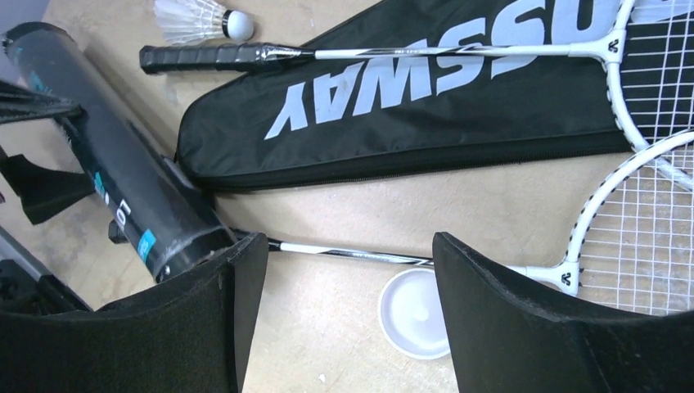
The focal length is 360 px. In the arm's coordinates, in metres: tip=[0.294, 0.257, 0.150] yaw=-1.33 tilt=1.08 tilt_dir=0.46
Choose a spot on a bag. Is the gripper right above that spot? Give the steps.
Bag: at (409, 123)
Spot straight below the gripper: (417, 245)
Error right in the image ≈ -0.003 m
Error up in the image ≈ 0.097 m
Image right, in the arm's axes = (cos(yaw), sin(yaw)) = (cos(-1.33), sin(-1.33)) = (0.238, -0.971)
Image up, in the arm's axes = (-sin(yaw), cos(yaw)) = (0.971, 0.238)
Move = error right × image right + error up × image up = -0.003 × (0.238, -0.971) + 0.097 × (0.971, 0.238) = (0.093, 0.026) m
Target = tip + move = (0.294, 0.257) + (0.093, 0.026) = (0.387, 0.283) m
Distance to move = √(0.093² + 0.026²) = 0.097 m
Lined up (within 0.02 m)? 0.097 ≥ 0.02, so no
